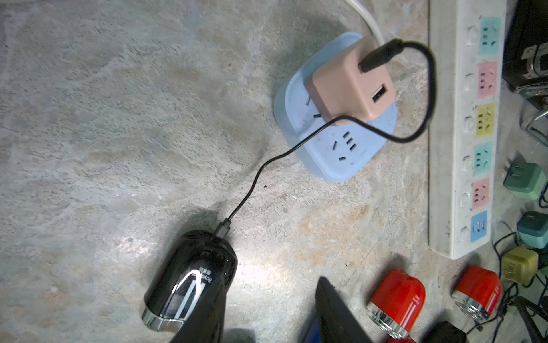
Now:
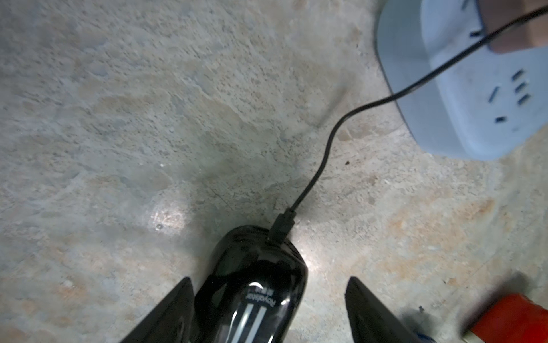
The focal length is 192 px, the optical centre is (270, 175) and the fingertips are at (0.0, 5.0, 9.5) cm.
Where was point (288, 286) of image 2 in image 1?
[222, 268]
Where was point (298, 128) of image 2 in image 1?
[229, 165]
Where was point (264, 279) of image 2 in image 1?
[205, 263]
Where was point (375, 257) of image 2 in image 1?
[293, 250]
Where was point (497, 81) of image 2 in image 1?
[335, 138]
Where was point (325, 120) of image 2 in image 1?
[247, 160]
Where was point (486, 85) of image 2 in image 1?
[329, 141]
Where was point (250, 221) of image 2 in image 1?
[198, 229]
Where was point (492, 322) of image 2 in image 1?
[381, 292]
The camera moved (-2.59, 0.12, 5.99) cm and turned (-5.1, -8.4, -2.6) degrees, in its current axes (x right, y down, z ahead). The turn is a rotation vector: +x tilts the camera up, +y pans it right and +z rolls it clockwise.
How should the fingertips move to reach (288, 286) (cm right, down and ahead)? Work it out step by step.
Same point in image 1: (222, 268)
Lens distortion: small
With the camera's turn undone = (222, 268) rotated by (5.1, 8.4, 2.6) degrees = (249, 244)
Disparity in y = 244 − 286 = -42 px
Pixels from centre = 244 − 175 = 69 px
Depth = (focal length × move down − pixels from centre × move ahead) ÷ disparity = (192 × 0.12 − 69 × 5.99) ÷ (-42) = (23.04 − 413.31) ÷ (-42) = -390.27 ÷ (-42) = 9.3 cm
Right of the camera ≈ 0.9 cm
Down from the camera ≈ 5.0 cm
Offset = (right, down, depth) − fingertips = (0.9, 5.0, 9.3) − (0.0, 5.0, 9.5) = (0.9, 0.0, -0.2) cm
Between the fingers? yes
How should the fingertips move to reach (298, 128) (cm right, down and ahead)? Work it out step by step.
Same point in image 1: (229, 165)
Lens distortion: small
With the camera's turn undone = (229, 165) rotated by (5.1, 8.4, 2.6) degrees = (258, 147)
Disparity in x = 258 − 298 = -40 px
Pixels from centre = 258 − 270 = -12 px
Depth = (focal length × move right − pixels from centre × move ahead) ÷ disparity = (192 × (-2.59) − (-12) × 5.99) ÷ (-40) = (-497.28 − (-71.88)) ÷ (-40) = -425.4 ÷ (-40) = 10.6 cm
Right of the camera ≈ 1.6 cm
Down from the camera ≈ -2.4 cm
Offset = (right, down, depth) − fingertips = (1.6, -2.4, 10.6) − (0.0, 5.0, 9.5) = (1.6, -7.4, 1.1) cm
Between the fingers? no
